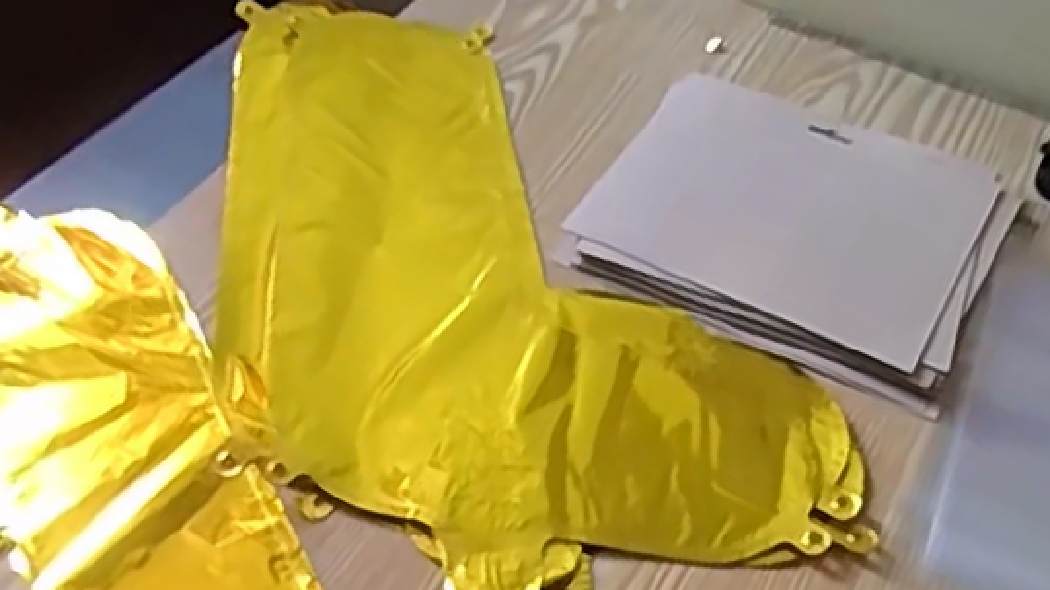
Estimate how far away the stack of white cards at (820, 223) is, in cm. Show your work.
Edges: (616, 157), (971, 307)
Real span ≈ 20.9 cm
Span in the image = √((971 - 616)² + (307 - 157)²) = 385 px
Focal length ≈ 1120 px
Depth = focal length · real span / span in the image = 1120 · 20.9 / 385 = 60.8 cm
